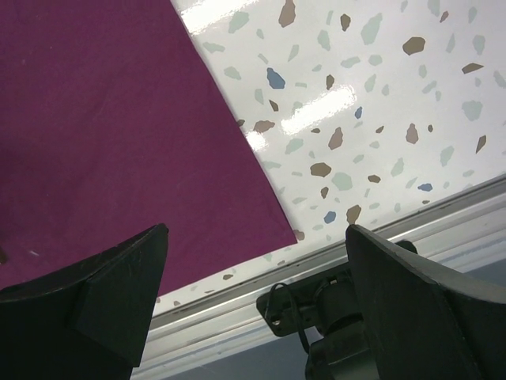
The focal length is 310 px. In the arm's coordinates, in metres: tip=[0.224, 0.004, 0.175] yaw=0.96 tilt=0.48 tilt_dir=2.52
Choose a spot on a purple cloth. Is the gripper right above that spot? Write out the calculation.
Purple cloth: at (122, 138)
Going straight down, the gripper lands at: (257, 146)
Gap right in the picture ≈ -0.130 m
Gap up in the picture ≈ 0.009 m
Picture right, in the arm's axes = (cos(yaw), sin(yaw)) = (cos(0.96), sin(0.96)) = (0.574, 0.819)
Picture up, in the arm's axes = (-sin(yaw), cos(yaw)) = (-0.819, 0.574)
Move = gap right × picture right + gap up × picture up = -0.130 × (0.574, 0.819) + 0.009 × (-0.819, 0.574) = (-0.082, -0.101) m
New position = tip + move = (0.224, 0.004) + (-0.082, -0.101) = (0.142, -0.097) m
Length of the move = √((-0.082)² + (-0.101)²) = 0.130 m
Lined up (within 0.02 m)? 0.130 ≥ 0.02, so no
